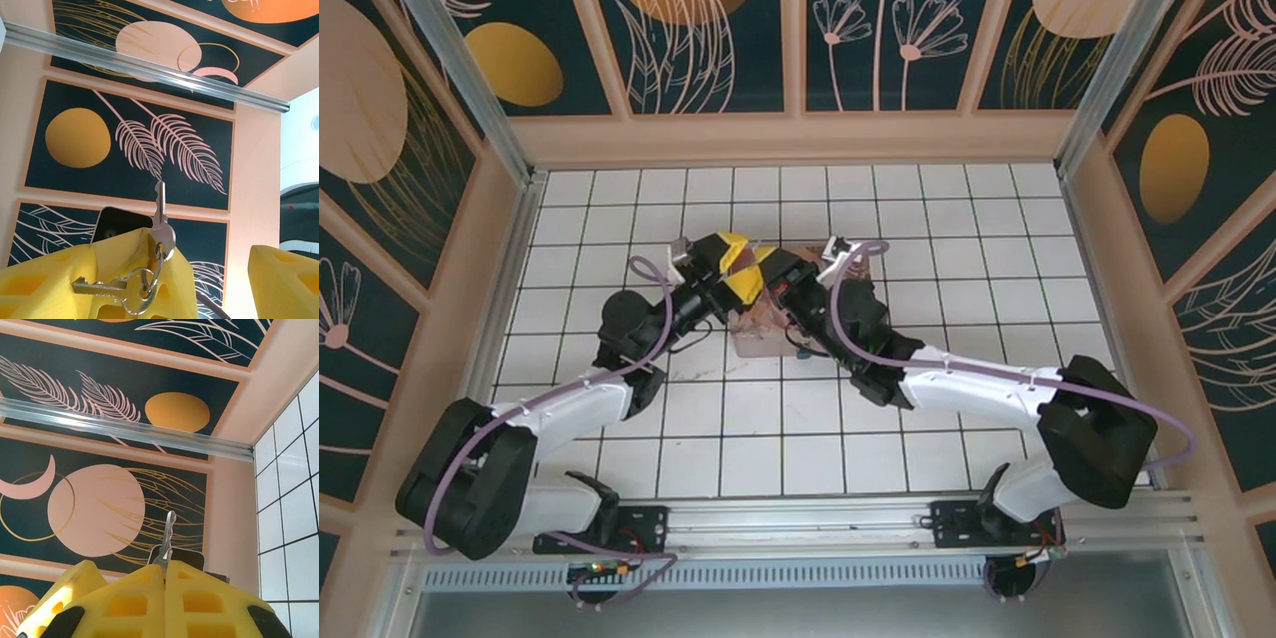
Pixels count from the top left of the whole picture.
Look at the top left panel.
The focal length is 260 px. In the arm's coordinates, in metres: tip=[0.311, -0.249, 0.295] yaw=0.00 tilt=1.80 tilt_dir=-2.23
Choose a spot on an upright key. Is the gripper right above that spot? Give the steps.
Upright key: pixel (161, 209)
Spot straight below the gripper: (168, 256)
Error right in the image ≈ -0.004 m
Error up in the image ≈ -0.018 m, after correcting for the viewing angle (in raw pixels, the point is above the landing spot)
Image right, in the arm's axes = (cos(yaw), sin(yaw)) = (cos(0.00), sin(0.00)) = (1.000, 0.000)
Image up, in the arm's axes = (-sin(yaw), cos(yaw)) = (0.000, 1.000)
Move = error right × image right + error up × image up = -0.004 × (1.000, 0.000) + (-0.018) × (0.000, 1.000) = (-0.004, -0.018) m
Target = tip + move = (0.311, -0.249) + (-0.004, -0.018) = (0.307, -0.267) m
Length of the move = √((-0.004)² + (-0.018)²) = 0.018 m
Lined up (within 0.02 m)? 0.018 < 0.02, so yes
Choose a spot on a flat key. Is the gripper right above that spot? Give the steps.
Flat key: pixel (98, 287)
Spot straight below the gripper: (168, 256)
Error right in the image ≈ -0.007 m
Error up in the image ≈ 0.010 m, after correcting for the viewing angle (in raw pixels, the point is below the landing spot)
Image right, in the arm's axes = (cos(yaw), sin(yaw)) = (cos(0.00), sin(0.00)) = (1.000, 0.000)
Image up, in the arm's axes = (-sin(yaw), cos(yaw)) = (0.000, 1.000)
Move = error right × image right + error up × image up = -0.007 × (1.000, 0.000) + 0.010 × (0.000, 1.000) = (-0.007, 0.010) m
Target = tip + move = (0.311, -0.249) + (-0.007, 0.010) = (0.304, -0.239) m
Length of the move = √((-0.007)² + 0.010²) = 0.012 m
Lined up (within 0.02 m)? 0.012 < 0.02, so yes
